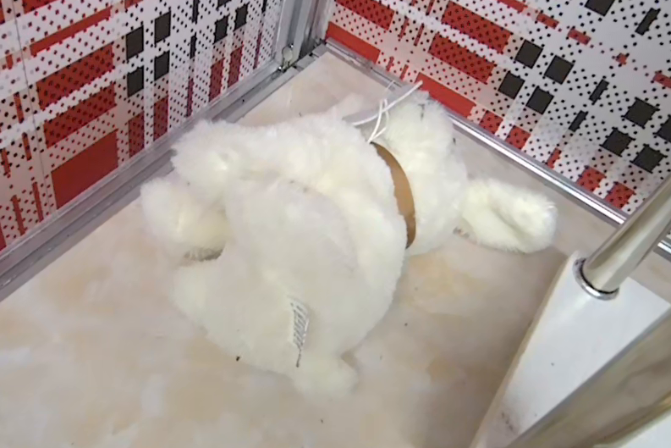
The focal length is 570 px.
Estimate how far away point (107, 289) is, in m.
0.38
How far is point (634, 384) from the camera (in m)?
0.20
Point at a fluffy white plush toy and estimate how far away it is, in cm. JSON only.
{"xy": [297, 211], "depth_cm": 29.4}
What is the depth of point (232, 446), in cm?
33.4
